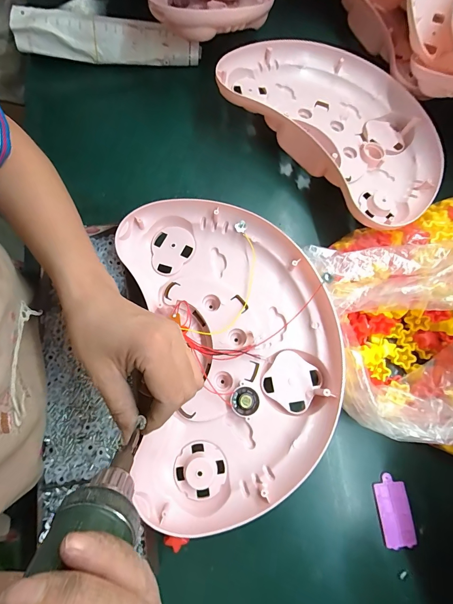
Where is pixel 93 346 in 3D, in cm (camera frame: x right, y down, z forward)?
(-10.0, 3.3, 22.7)

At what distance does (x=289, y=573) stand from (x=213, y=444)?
6.25 inches

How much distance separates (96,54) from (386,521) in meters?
0.760

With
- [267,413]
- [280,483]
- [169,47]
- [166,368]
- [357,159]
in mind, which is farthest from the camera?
[169,47]

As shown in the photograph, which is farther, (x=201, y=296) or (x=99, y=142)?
(x=99, y=142)

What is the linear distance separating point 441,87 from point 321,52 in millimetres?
182

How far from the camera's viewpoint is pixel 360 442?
1.195ft

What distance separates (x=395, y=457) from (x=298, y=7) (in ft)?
2.457

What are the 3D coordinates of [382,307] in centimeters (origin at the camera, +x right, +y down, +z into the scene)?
(17.6, 0.6, 35.6)

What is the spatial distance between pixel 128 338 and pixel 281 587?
319 millimetres

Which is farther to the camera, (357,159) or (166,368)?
(357,159)

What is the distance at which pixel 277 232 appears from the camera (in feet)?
1.178

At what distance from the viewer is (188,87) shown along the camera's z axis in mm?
515

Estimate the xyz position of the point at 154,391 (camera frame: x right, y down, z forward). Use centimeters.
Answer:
(-5.1, 6.3, 21.6)

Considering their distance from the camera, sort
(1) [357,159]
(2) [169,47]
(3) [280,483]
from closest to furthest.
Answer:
(3) [280,483]
(1) [357,159]
(2) [169,47]

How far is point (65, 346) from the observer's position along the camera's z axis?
1.114 ft

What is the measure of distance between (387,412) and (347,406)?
39mm

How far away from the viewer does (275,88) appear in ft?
1.558

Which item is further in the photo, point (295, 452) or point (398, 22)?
point (398, 22)

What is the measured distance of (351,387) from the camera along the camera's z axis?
332 mm

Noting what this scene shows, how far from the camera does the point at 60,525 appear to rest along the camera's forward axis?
14.2 centimetres

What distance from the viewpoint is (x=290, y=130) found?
1.338 feet

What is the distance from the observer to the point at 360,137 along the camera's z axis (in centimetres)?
44.9
